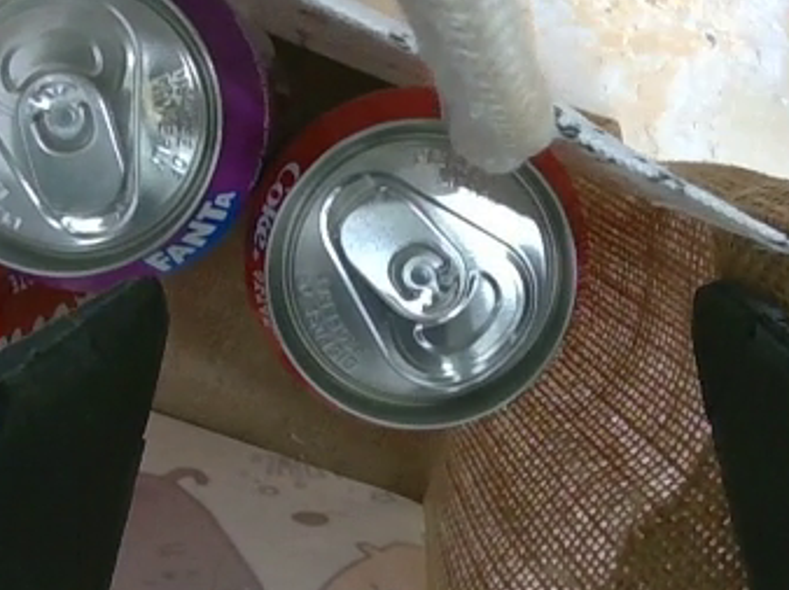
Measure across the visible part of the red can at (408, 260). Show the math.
Actual span ≈ 5.9 cm
Opposite edges: (263, 185), (561, 339)
Span in the image = √((561 - 263)² + (339 - 185)²) = 335 px
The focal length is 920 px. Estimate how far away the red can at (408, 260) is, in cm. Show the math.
Depth = focal length · actual span / span in the image = 920 · 5.9 / 335 = 16.2 cm
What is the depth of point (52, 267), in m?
0.155
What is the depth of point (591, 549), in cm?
15.4
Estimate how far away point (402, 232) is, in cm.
15.7
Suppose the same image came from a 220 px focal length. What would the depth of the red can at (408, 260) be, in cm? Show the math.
Depth = focal length · actual span / span in the image = 220 · 5.9 / 335 = 3.9 cm
